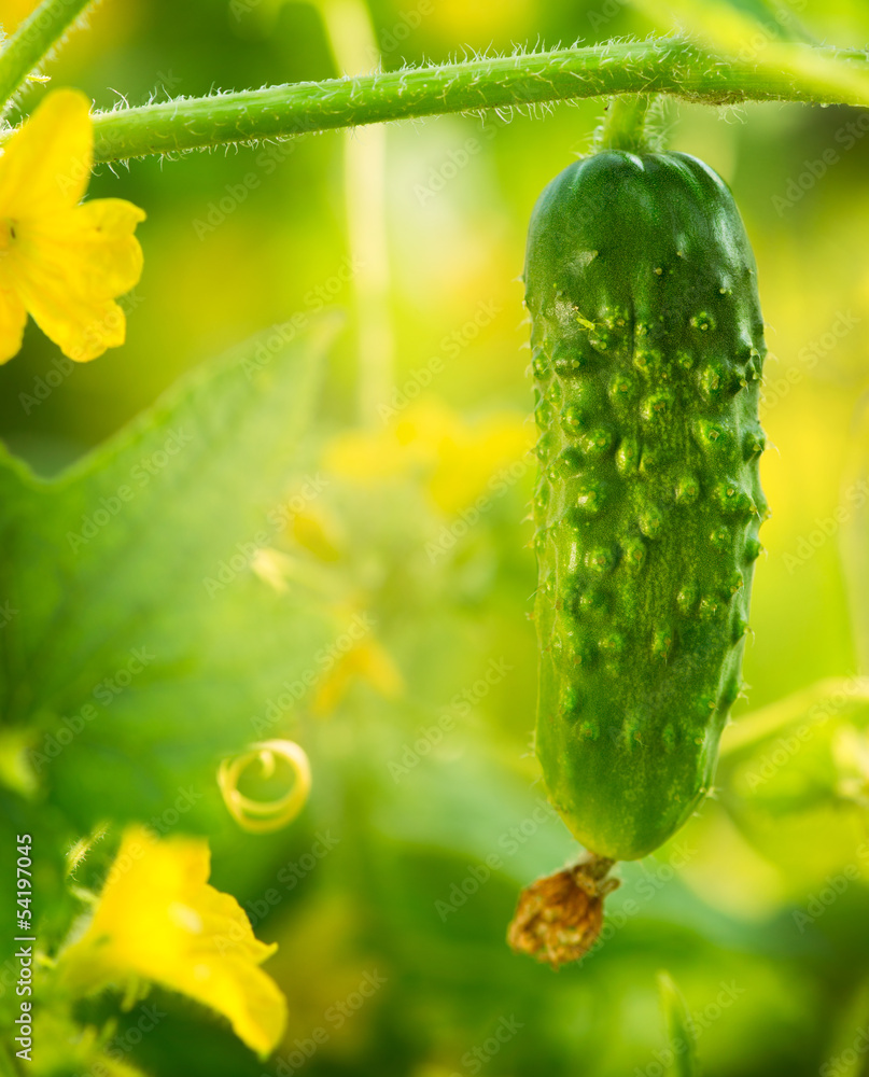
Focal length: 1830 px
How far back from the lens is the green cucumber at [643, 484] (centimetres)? 26.1 cm.
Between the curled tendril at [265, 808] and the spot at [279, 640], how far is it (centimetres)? 3.2 cm.
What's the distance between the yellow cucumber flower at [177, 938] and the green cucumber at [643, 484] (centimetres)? 9.1 cm.
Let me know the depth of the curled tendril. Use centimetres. 30.0 cm.
